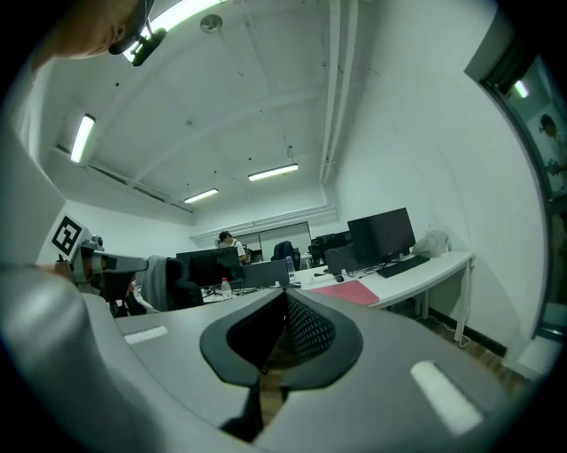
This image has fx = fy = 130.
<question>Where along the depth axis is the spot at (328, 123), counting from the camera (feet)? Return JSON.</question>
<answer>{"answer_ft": 5.8}</answer>
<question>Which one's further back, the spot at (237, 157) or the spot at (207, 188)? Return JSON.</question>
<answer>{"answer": "spot at (207, 188)"}</answer>
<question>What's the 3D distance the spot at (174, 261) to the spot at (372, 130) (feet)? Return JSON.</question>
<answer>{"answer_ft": 8.2}</answer>
